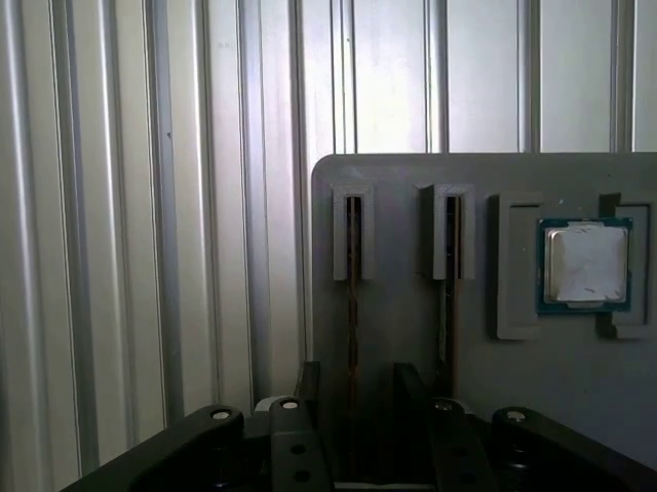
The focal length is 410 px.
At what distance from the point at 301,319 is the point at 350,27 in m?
0.13

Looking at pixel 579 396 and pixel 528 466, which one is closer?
pixel 528 466

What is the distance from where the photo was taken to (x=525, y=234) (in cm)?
15.7

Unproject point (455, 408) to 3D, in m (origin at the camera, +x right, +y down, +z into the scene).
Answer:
(0.033, 0.042, 0.106)

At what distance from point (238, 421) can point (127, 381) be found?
104mm

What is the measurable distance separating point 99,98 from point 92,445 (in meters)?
0.15

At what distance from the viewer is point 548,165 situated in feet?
0.54

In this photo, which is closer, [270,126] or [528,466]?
[528,466]

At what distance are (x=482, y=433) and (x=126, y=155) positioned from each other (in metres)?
0.17

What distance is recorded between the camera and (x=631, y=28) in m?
0.17

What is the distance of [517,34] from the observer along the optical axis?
0.555 ft

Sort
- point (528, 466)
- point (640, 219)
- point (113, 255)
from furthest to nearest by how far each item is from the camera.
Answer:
point (113, 255), point (640, 219), point (528, 466)

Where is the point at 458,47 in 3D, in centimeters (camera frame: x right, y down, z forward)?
(5.5, -8.6, 17.0)

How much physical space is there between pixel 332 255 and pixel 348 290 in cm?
1.7

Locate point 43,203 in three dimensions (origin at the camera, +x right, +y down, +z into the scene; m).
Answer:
(-0.125, -0.021, 0.176)

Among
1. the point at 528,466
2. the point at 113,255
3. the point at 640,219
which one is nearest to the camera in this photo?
the point at 528,466

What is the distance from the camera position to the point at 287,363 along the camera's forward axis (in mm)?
178

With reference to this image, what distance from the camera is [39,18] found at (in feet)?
0.57

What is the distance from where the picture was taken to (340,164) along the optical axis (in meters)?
0.17

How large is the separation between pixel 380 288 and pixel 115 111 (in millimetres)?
137

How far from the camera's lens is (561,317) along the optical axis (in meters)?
0.17

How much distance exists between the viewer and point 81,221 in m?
0.18
